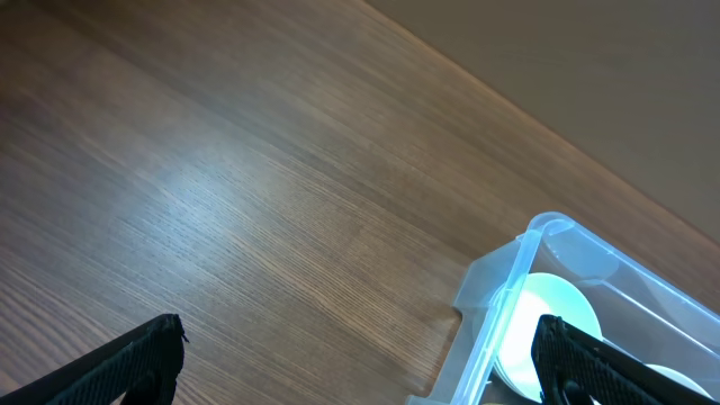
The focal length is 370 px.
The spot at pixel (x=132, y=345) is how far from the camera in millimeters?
The image puts the spot at pixel (x=132, y=345) at a depth of 75 mm.

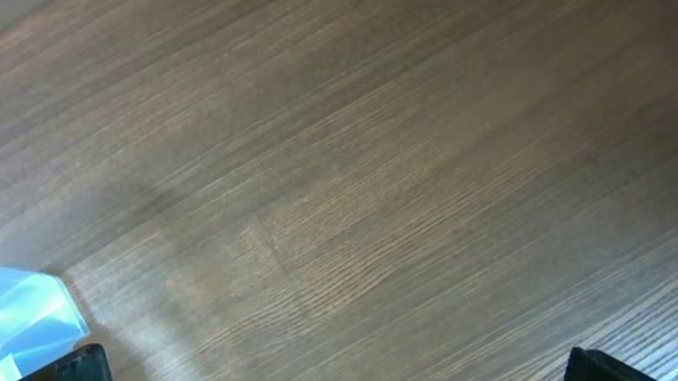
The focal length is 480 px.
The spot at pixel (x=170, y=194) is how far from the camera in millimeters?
The image puts the spot at pixel (x=170, y=194) at a depth of 409 mm.

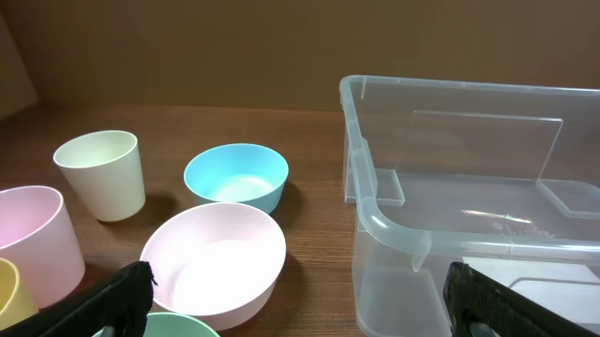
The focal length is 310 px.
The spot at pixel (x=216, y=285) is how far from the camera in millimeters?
The image puts the spot at pixel (x=216, y=285) at a depth of 276 mm.

